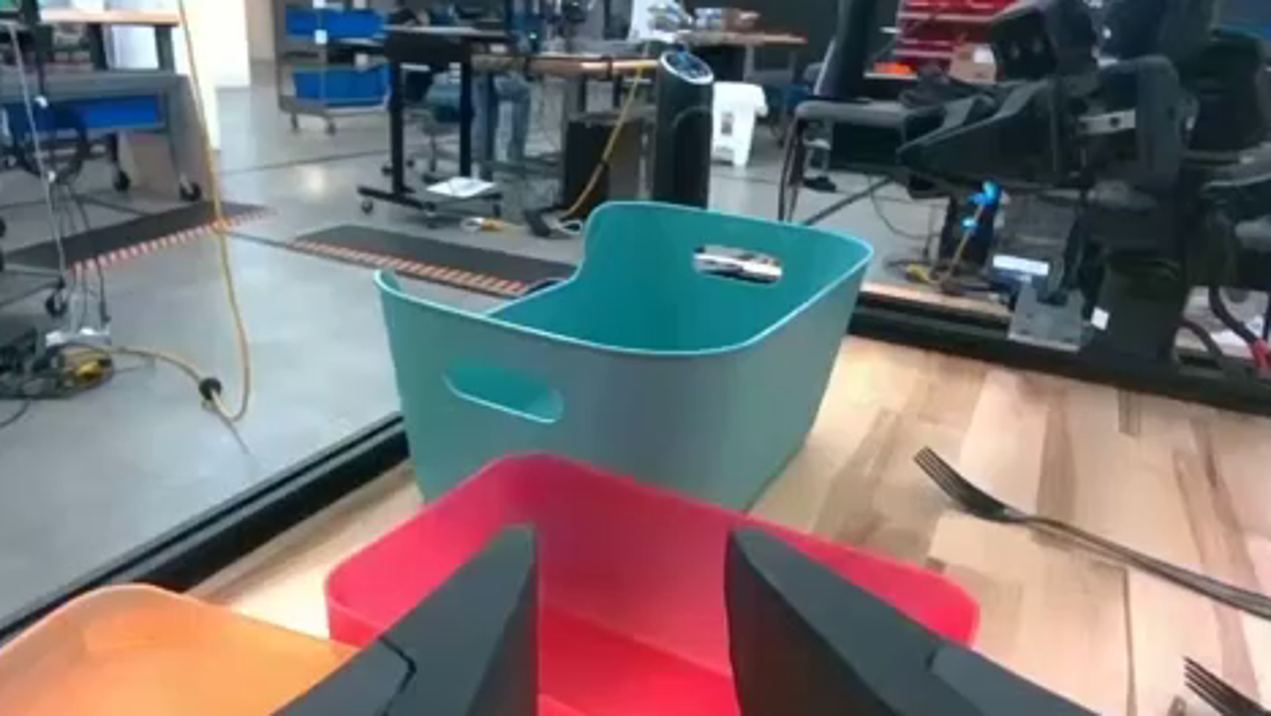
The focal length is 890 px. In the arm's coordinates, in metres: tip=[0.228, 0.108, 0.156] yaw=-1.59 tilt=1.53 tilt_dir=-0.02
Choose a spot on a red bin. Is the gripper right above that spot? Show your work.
Red bin: pixel (600, 589)
Going straight down, the gripper lands: below the picture
Error right in the picture ~ 0.014 m
Error up in the picture ~ 0.216 m
Picture right, in the arm's axes = (cos(yaw), sin(yaw)) = (cos(-1.59), sin(-1.59)) = (-0.019, -1.000)
Picture up, in the arm's axes = (-sin(yaw), cos(yaw)) = (1.000, -0.019)
Move = error right * picture right + error up * picture up = 0.014 * (-0.019, -1.000) + 0.216 * (1.000, -0.019) = (0.216, -0.018) m
Goal = tip + move = (0.228, 0.108) + (0.216, -0.018) = (0.444, 0.090) m
Distance to move = sqrt(0.216**2 + (-0.018)**2) = 0.217 m
Lined up (within 0.02 m)? 0.217 >= 0.02, so no
